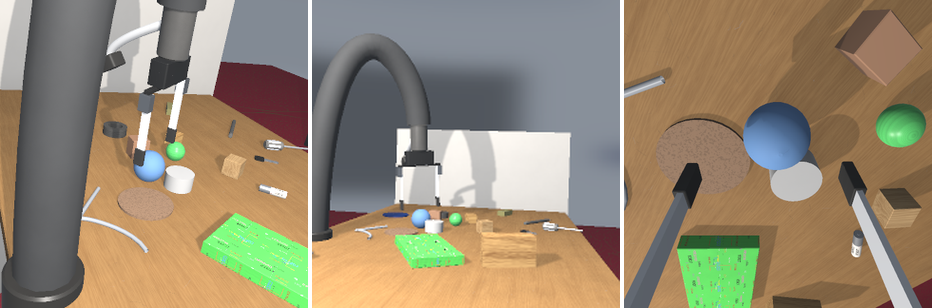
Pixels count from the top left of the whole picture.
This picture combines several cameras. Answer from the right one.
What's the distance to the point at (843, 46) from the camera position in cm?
15.4 cm, roughly.

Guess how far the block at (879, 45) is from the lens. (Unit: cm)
That's 13.4 cm.

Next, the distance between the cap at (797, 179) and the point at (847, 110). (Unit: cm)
approx 8.3 cm

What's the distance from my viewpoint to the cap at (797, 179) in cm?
That's 20.5 cm.

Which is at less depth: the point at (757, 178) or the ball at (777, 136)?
It's the ball at (777, 136).

